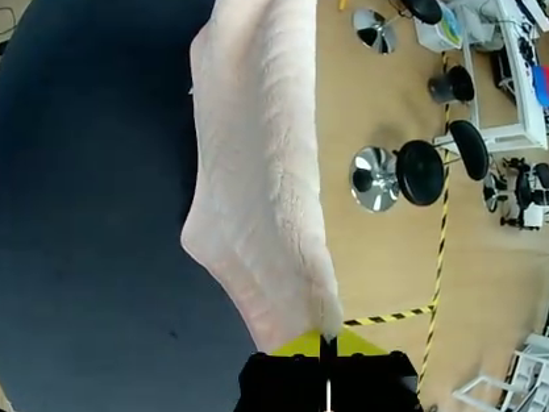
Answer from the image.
**Compute the depth of the surface at (529, 112) in camera coordinates. In metres, please.**
0.98 m

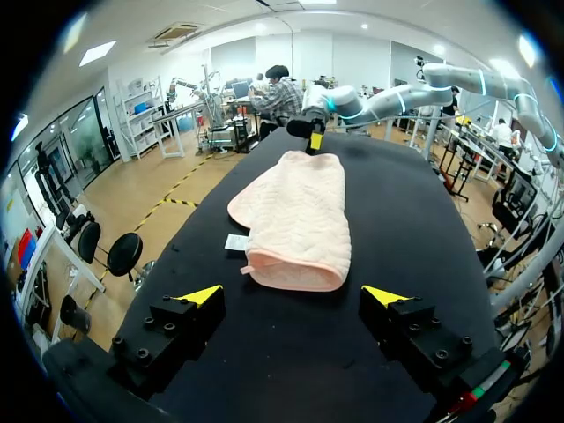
**Compute the depth of the surface at (311, 353) in camera coordinates. In metres, please.**
0.19 m

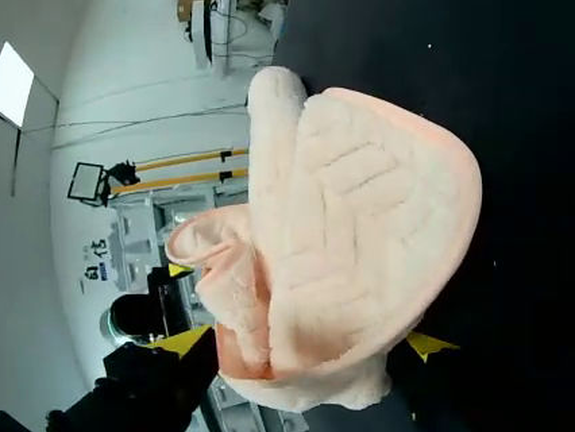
**Compute the depth of the surface at (143, 77) in camera coordinates. In metres, please.**
2.39 m

